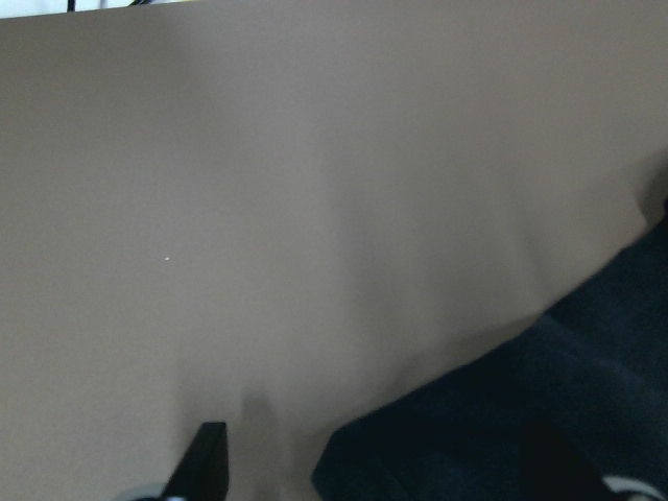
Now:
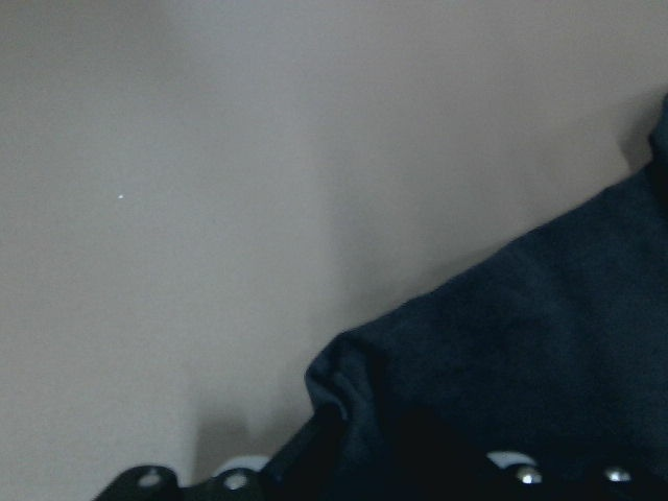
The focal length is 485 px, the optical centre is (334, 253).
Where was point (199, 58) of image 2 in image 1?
[219, 156]
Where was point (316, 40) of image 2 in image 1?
[322, 136]
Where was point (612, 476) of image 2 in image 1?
out of view
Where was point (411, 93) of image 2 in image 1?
[408, 183]
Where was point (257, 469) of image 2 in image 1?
on the gripper
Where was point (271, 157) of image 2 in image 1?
[285, 245]
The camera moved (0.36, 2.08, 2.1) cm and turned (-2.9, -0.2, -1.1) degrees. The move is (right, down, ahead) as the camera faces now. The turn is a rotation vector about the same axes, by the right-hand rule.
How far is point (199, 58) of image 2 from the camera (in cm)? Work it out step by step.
In image 1: (219, 156)
Lens distortion: small
Corrected for the turn = (219, 156) rotated by (2.9, 0.2, 1.1) degrees = (222, 128)
Shift in y = 128 − 58 = 70 px
Pixels from centre = 128 − 253 = -125 px
Depth = (focal length × move down − pixels from centre × move ahead) ÷ shift = (485 × 2.08 − (-125) × 2.1) ÷ 70 = (1008.8 − (-262.5)) ÷ 70 = 1271.3 ÷ 70 = 18.2 cm
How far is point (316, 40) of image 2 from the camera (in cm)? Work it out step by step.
In image 1: (322, 136)
Lens distortion: small
Corrected for the turn = (322, 136) rotated by (2.9, 0.2, 1.1) degrees = (326, 109)
Shift in y = 109 − 40 = 69 px
Pixels from centre = 109 − 253 = -144 px
Depth = (focal length × move down − pixels from centre × move ahead) ÷ shift = (485 × 2.08 − (-144) × 2.1) ÷ 69 = (1008.8 − (-302.4)) ÷ 69 = 1311.2 ÷ 69 = 19.0 cm
